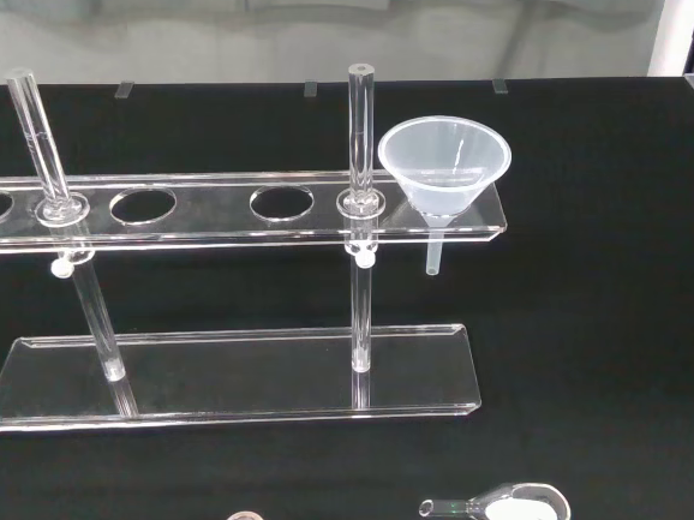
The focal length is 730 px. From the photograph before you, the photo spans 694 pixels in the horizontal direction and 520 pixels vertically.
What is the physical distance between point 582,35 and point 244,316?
0.777m

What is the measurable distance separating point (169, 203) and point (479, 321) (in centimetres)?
31.2

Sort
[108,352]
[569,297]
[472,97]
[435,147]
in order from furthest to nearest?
[472,97] → [569,297] → [108,352] → [435,147]

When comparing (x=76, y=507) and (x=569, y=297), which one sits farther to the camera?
(x=569, y=297)

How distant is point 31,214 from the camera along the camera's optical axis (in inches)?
19.76

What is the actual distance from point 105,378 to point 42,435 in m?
0.066

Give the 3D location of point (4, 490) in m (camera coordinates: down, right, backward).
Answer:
(0.172, -0.256, -0.560)

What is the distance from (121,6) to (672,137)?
821 mm

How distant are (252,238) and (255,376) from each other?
0.614 feet

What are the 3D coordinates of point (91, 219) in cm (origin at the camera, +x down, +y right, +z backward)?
(-2.8, -17.3, -50.3)

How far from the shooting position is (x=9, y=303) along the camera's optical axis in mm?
712

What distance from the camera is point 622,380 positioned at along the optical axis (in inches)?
25.00

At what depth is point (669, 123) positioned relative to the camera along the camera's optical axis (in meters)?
0.964

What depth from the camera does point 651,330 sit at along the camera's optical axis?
0.678 metres

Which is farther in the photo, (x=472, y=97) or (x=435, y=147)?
(x=472, y=97)

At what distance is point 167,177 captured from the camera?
54.2 centimetres

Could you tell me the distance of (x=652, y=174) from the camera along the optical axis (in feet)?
2.867

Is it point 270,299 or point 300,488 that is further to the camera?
point 270,299

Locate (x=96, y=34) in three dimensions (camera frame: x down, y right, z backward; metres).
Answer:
(-0.355, -0.393, -1.166)

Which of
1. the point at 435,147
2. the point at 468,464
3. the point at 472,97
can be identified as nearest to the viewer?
the point at 435,147

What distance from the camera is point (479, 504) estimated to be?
538mm

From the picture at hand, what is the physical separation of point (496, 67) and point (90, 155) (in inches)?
25.74

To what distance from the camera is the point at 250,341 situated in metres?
0.669
